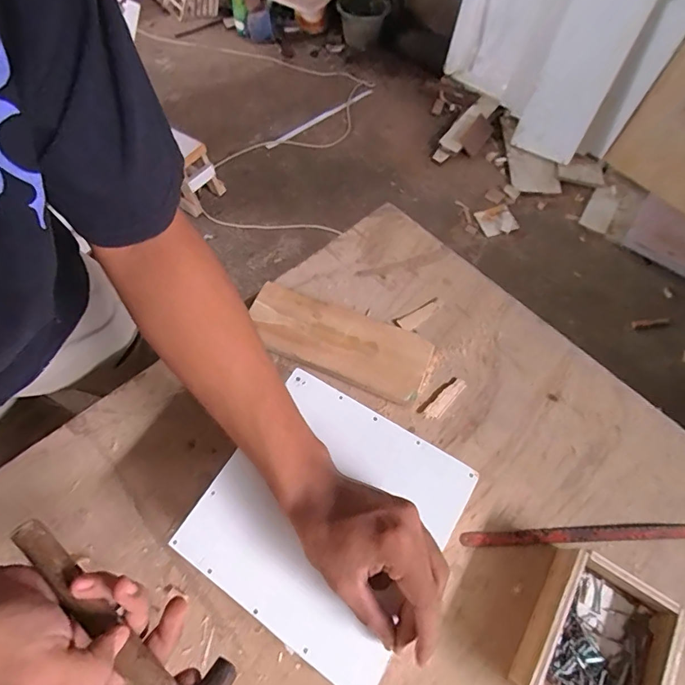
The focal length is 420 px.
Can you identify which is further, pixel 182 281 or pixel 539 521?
pixel 539 521

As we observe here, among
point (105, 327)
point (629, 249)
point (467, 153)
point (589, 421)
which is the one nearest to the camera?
point (589, 421)

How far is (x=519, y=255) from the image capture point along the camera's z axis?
1.536 m

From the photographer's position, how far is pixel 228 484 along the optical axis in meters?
0.371

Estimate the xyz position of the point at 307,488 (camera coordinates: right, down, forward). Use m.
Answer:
(-0.026, 0.110, 0.317)

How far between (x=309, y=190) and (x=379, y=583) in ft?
5.010

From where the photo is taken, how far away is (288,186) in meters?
1.639

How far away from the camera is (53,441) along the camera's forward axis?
454mm

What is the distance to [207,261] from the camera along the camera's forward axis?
0.335 meters

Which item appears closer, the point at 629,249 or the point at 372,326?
the point at 372,326

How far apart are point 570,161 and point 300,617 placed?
185.6 cm

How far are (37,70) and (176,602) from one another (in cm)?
33.4

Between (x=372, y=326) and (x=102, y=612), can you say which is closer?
(x=102, y=612)

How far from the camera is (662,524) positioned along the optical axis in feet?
1.387

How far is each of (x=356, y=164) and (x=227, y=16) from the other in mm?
1257

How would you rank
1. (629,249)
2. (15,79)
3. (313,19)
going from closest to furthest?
(15,79)
(629,249)
(313,19)

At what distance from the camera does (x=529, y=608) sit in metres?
0.388

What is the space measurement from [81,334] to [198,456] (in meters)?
0.220

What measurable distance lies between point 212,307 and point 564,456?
39.4cm

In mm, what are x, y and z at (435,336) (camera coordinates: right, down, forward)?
(114, -8, 516)

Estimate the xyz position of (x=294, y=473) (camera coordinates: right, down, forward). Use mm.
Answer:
(-37, 100, 321)

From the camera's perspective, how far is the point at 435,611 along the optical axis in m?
0.279

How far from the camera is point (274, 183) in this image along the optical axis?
1.651 meters
